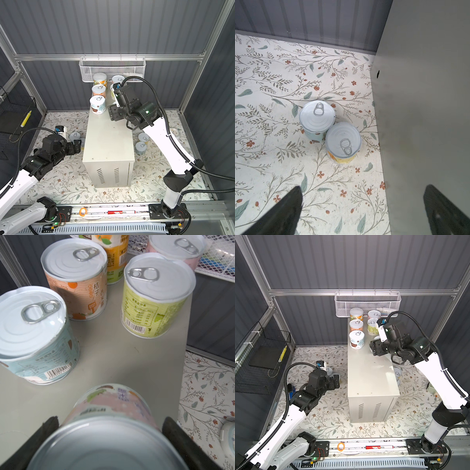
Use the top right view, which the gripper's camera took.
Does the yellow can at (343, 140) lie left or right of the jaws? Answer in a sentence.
The side of the gripper that the yellow can at (343, 140) is on is the left.

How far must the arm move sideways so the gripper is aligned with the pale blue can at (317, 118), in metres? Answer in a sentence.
For the fingers to line up with the pale blue can at (317, 118), the hand should shift 0.097m to the left.

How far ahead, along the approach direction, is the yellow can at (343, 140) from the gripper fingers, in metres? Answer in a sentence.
The remaining forward travel before the fingers are even with the yellow can at (343, 140) is 0.165m.

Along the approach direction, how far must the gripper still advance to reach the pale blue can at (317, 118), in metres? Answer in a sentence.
Along the tool axis, the pale blue can at (317, 118) sits beyond the tool tip by 0.195m.

